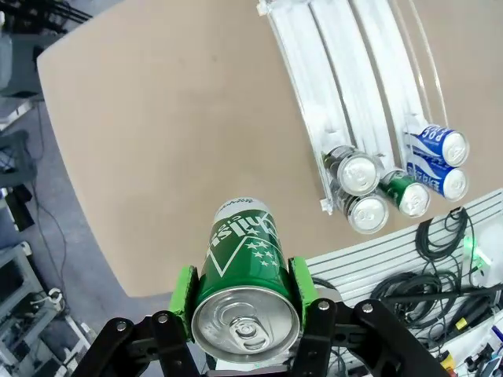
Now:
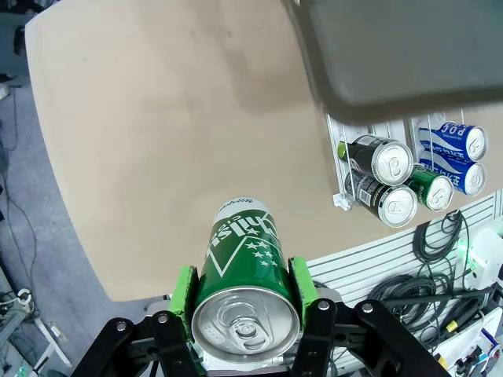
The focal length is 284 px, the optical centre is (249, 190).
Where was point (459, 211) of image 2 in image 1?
[463, 209]
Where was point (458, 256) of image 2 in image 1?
[465, 253]
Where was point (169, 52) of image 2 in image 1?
[163, 78]
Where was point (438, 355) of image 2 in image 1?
[446, 352]
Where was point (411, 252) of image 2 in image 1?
[414, 250]
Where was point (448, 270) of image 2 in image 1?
[455, 268]
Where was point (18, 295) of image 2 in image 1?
[49, 294]
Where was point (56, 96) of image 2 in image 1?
[70, 121]
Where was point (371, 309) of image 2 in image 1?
on the gripper
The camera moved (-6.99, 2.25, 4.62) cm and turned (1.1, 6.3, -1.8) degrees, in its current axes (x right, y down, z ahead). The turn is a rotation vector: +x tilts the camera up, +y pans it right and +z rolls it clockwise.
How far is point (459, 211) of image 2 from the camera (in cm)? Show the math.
Same point in image 1: (463, 209)
Lens distortion: too large to triangulate
Depth by eye ≈ 62.9 cm
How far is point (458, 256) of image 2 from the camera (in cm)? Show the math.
Same point in image 1: (465, 253)
Lens distortion: too large to triangulate
Depth by eye ≈ 68.5 cm
